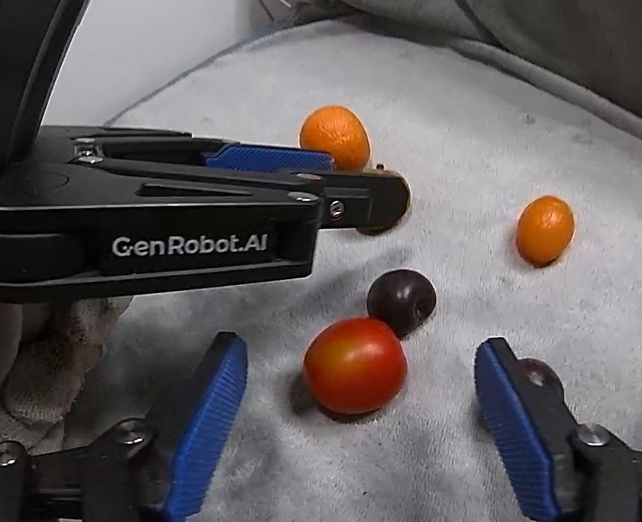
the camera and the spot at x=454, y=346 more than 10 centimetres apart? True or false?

True.

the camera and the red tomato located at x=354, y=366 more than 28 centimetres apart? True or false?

False.

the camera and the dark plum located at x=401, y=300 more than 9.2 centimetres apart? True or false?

True.

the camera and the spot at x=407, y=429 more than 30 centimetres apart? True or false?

False.

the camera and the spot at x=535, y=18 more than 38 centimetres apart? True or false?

False.

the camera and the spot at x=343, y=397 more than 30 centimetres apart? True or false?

False.

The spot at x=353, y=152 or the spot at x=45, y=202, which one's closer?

The spot at x=45, y=202.

